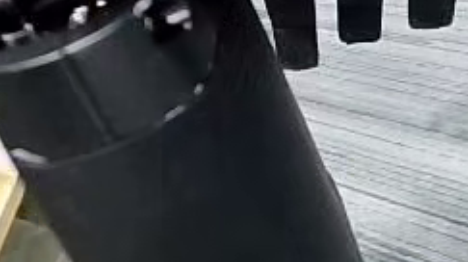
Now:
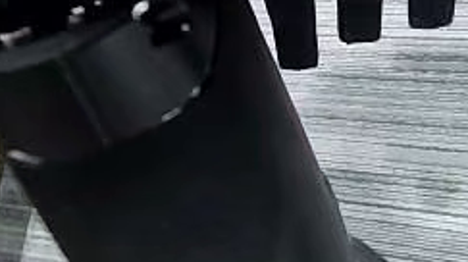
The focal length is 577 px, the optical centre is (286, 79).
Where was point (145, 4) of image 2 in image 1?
on the gripper
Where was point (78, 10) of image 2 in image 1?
on the gripper
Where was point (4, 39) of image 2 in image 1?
on the gripper
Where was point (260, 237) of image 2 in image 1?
on the gripper
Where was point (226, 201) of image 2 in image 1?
on the gripper
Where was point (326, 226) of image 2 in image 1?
on the gripper
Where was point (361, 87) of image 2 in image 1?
out of view
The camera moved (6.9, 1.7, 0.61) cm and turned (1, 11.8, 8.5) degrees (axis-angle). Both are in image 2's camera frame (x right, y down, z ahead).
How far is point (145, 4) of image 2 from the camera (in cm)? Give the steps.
Same point in image 1: it moves with the camera, so can't triangulate
Depth by eye ≈ 5.5 cm
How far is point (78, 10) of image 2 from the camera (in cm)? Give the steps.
Same point in image 1: it moves with the camera, so can't triangulate
Depth by eye ≈ 5.7 cm
